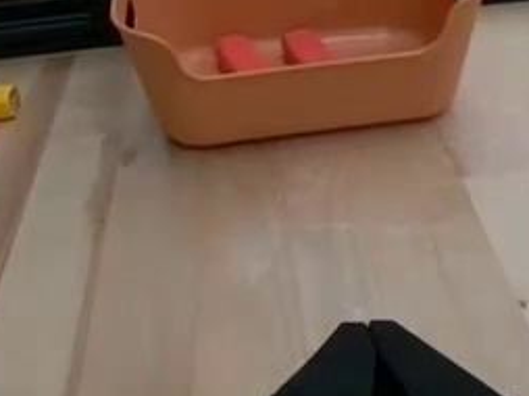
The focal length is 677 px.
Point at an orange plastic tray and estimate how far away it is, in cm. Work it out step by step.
Position in the image: (294, 100)
Opposite edges: (128, 52), (482, 5)
Apparent size = sqrt((482 - 128)^2 + (52 - 5)^2) = 357 px
Real size: about 18.8 cm
Depth = focal length * real size / apparent size = 677 * 18.8 / 357 = 35.7 cm
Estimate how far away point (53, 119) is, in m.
0.431
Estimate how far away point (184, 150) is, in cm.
39.3
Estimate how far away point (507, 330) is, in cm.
27.7
